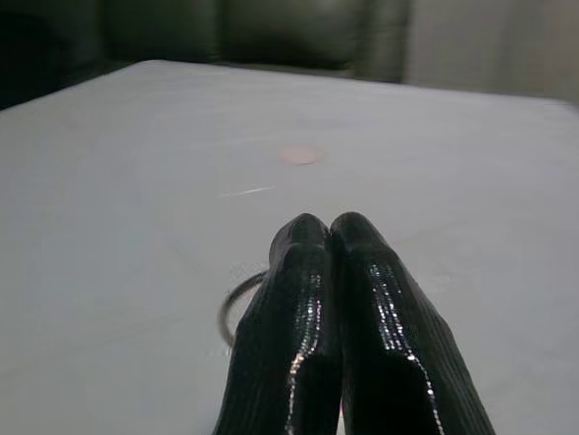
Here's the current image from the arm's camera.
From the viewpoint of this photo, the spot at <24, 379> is 17.3 cm away.
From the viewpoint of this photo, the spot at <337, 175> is 36.3 cm away.
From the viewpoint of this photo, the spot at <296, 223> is 9.7 cm away.
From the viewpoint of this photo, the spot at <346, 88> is 89.6 cm away.
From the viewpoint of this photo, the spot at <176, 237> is 26.8 cm away.
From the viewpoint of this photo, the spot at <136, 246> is 25.6 cm away.
